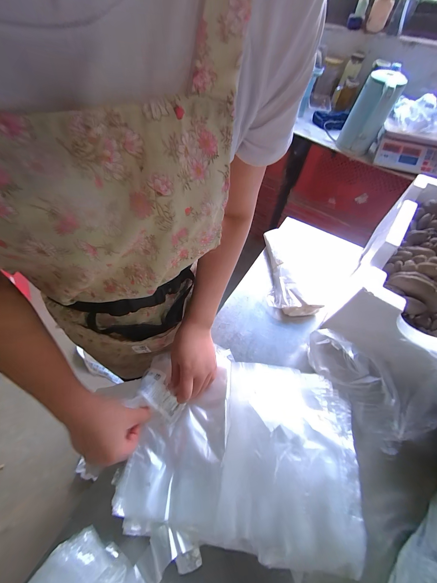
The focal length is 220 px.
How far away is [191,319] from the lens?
375mm

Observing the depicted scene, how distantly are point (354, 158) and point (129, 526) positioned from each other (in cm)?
129.2

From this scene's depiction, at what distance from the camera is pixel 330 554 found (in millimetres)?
272

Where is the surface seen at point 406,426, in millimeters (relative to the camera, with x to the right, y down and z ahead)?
(286, 206, 333)

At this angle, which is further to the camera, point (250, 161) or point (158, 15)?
point (250, 161)

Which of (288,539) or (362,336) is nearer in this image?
(288,539)

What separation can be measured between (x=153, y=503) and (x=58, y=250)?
0.366 m

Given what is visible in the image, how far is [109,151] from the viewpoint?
141 millimetres

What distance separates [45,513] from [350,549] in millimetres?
1079

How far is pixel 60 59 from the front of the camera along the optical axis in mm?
115

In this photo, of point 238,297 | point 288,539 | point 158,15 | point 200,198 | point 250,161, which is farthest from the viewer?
point 238,297

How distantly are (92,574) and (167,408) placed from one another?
0.655 ft

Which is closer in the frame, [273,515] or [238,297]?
[273,515]

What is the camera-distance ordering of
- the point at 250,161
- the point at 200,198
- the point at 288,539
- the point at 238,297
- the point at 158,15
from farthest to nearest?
the point at 238,297
the point at 288,539
the point at 250,161
the point at 200,198
the point at 158,15

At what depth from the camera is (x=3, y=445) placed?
1.017m

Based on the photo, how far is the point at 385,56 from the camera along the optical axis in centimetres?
88.5

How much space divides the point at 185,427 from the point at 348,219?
112.7 cm

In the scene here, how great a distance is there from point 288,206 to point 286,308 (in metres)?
0.910

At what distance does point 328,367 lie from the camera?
37.8 cm

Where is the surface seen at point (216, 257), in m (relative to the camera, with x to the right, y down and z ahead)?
(-0.004, -0.062, 0.392)

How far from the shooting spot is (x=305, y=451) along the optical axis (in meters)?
0.295

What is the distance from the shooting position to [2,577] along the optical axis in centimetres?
74.6

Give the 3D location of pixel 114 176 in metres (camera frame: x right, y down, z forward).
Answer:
(-0.072, -0.079, 0.151)
